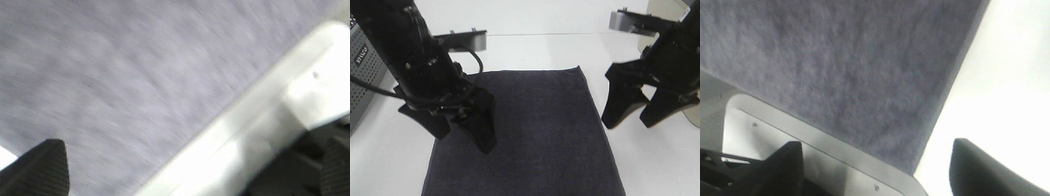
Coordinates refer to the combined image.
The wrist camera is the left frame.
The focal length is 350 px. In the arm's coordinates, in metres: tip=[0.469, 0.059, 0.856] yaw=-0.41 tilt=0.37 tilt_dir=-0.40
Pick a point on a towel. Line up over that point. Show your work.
Towel: at (148, 22)
Spot straight below the gripper: (123, 55)
Offset right in the image ≈ 0.016 m
Offset up in the image ≈ 0.020 m
Image right, in the arm's axes = (cos(yaw), sin(yaw)) = (cos(-0.41), sin(-0.41)) = (0.917, -0.399)
Image up, in the arm's axes = (-sin(yaw), cos(yaw)) = (0.399, 0.917)
Move = offset right × image right + offset up × image up = 0.016 × (0.917, -0.399) + 0.020 × (0.399, 0.917) = (0.023, 0.012) m
Goal = tip + move = (0.469, 0.059) + (0.023, 0.012) = (0.492, 0.071) m
Distance to move = √(0.023² + 0.012²) = 0.026 m
Lined up to begin with (within 0.02 m)? 0.026 ≥ 0.02, so no
